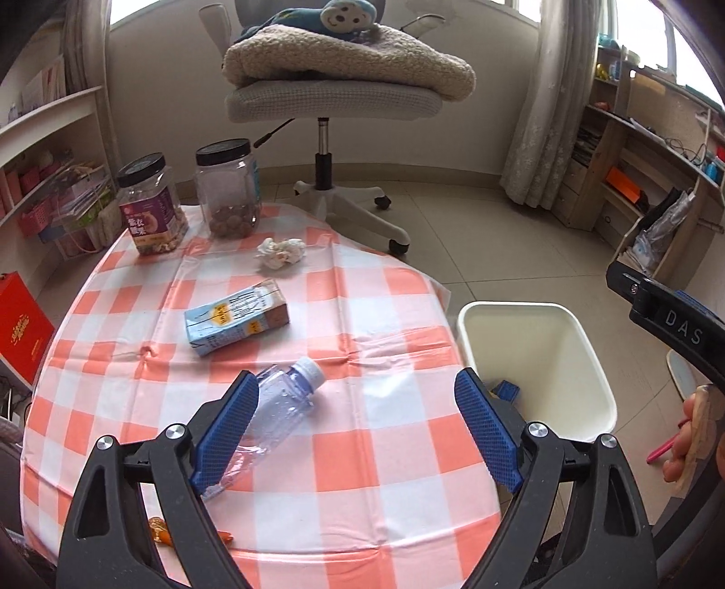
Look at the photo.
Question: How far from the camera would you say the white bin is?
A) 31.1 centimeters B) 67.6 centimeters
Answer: A) 31.1 centimeters

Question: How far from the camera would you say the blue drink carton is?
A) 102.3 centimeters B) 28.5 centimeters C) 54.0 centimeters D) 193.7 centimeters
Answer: B) 28.5 centimeters

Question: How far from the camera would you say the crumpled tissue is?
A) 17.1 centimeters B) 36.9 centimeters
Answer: B) 36.9 centimeters

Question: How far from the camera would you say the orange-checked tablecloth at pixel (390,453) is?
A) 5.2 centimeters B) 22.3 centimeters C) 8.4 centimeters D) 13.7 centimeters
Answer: B) 22.3 centimeters

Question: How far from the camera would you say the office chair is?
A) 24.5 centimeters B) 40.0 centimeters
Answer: B) 40.0 centimeters

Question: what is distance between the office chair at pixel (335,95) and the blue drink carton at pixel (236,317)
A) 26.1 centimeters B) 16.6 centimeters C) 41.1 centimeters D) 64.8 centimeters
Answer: C) 41.1 centimeters

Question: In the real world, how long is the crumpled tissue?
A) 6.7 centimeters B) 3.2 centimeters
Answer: A) 6.7 centimeters

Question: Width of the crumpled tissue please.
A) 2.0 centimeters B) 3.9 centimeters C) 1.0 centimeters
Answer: B) 3.9 centimeters

